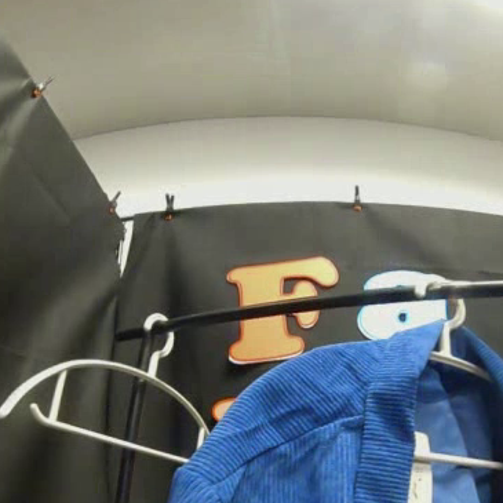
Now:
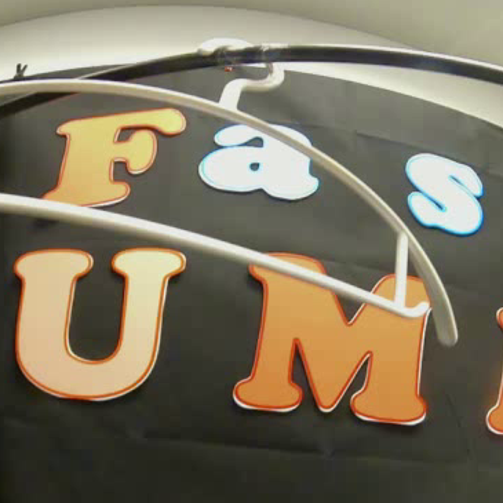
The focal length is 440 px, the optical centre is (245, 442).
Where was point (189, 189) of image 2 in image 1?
[349, 338]
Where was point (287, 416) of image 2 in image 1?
out of view
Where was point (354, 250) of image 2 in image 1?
hidden
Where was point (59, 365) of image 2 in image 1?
hidden
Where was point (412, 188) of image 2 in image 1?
out of view
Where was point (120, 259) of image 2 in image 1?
hidden
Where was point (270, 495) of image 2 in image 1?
out of view
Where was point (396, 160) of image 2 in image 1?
out of view
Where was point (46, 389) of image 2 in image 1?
out of view
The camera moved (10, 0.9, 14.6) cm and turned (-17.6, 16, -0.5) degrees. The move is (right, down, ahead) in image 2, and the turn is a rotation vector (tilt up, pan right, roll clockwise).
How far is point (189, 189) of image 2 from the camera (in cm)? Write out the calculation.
In image 1: (349, 338)
Lens distortion: too large to triangulate
Depth by eye ≈ 71.8 cm
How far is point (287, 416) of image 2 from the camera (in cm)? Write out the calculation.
In image 1: out of view, so can't triangulate
Depth by eye ≈ 81.9 cm
